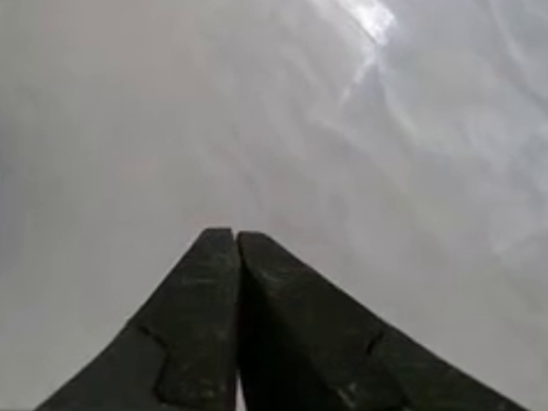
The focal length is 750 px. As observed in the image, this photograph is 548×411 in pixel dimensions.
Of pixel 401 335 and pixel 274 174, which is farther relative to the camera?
pixel 274 174

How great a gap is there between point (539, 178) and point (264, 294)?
0.708 ft

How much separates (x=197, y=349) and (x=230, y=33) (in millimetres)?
229

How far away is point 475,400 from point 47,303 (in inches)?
9.79

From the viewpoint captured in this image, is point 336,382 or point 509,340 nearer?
point 336,382

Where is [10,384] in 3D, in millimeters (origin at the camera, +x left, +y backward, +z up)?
(102, -291, -69)

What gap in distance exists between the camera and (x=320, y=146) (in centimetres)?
28.5

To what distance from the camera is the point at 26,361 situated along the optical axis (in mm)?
291

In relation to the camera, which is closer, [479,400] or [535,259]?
[479,400]

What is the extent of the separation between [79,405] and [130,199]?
23.2cm

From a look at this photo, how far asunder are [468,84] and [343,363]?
0.746ft

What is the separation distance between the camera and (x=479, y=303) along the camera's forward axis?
281mm

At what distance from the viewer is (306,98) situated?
11.23 inches

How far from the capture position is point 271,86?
0.938 ft

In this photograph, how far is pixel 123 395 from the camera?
0.063 m

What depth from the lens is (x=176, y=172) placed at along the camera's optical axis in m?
0.288

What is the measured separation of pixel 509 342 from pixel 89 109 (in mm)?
174

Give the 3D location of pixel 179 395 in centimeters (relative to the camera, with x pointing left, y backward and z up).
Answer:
(0.8, -6.4, -1.6)

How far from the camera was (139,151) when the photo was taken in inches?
11.37

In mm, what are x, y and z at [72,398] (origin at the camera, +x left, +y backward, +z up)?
(17, -63, -16)

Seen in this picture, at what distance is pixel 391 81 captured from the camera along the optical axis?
0.283 meters
